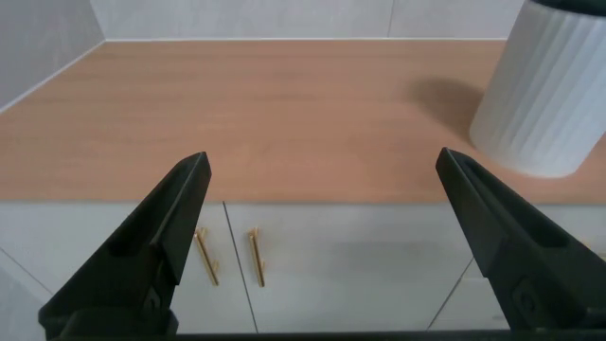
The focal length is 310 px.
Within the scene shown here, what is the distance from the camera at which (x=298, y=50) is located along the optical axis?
2.540 ft

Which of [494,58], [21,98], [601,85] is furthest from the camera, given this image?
[494,58]

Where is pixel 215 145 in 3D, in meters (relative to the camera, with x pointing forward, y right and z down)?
(0.463, -0.133, -0.043)

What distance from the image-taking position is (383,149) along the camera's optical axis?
458 mm

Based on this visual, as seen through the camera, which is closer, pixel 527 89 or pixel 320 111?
pixel 527 89

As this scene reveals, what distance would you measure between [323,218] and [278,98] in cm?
26.6

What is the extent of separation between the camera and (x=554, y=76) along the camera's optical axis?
33.9 cm

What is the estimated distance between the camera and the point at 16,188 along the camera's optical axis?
396mm

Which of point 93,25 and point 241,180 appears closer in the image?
point 241,180

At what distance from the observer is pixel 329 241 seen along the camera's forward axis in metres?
0.465

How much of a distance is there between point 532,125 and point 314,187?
0.282 meters

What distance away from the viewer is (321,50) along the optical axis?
2.547 ft

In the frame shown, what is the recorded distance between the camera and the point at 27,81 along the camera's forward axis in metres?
0.604

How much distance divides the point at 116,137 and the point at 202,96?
0.172 meters

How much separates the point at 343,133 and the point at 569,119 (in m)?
0.284

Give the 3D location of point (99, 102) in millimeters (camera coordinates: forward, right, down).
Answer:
(563, -378, -132)

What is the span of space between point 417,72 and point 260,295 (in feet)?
1.908

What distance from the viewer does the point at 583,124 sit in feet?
1.169

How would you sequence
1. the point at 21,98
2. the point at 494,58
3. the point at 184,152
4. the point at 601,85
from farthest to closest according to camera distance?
the point at 494,58, the point at 21,98, the point at 184,152, the point at 601,85

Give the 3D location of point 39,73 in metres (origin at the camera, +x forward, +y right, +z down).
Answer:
(0.629, -0.552, -0.210)

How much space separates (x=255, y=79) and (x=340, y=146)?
28.2 centimetres

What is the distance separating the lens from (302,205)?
0.392 metres
